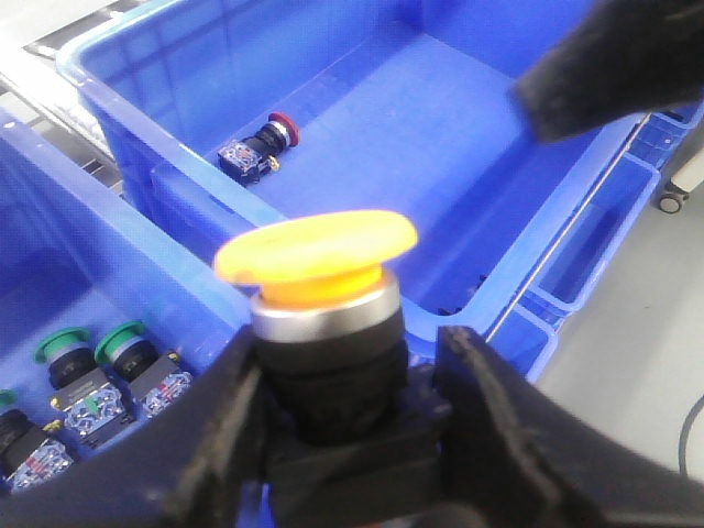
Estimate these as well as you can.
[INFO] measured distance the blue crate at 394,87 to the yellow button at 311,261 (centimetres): 55.7
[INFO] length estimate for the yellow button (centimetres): 3.3
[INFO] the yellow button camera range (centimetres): 7.9
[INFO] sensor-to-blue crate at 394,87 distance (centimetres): 60.6
